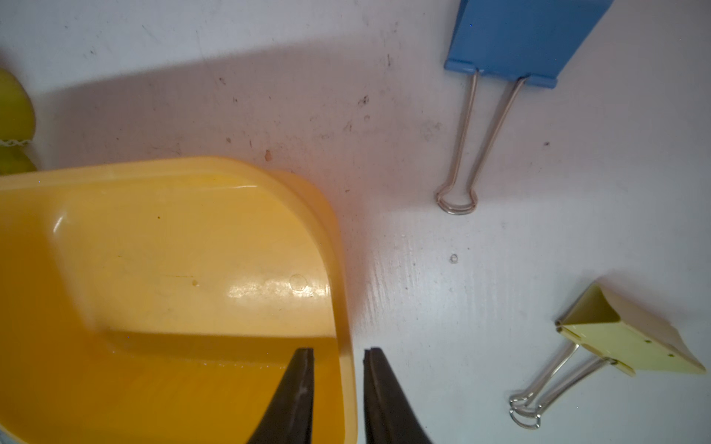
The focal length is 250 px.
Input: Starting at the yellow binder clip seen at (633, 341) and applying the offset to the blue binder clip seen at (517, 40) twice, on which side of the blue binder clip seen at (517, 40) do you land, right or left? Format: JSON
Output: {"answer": "left"}
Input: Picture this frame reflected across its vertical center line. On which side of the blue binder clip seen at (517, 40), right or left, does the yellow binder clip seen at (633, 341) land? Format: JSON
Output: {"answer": "left"}
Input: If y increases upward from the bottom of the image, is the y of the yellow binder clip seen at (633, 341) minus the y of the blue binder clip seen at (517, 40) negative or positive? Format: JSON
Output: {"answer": "negative"}
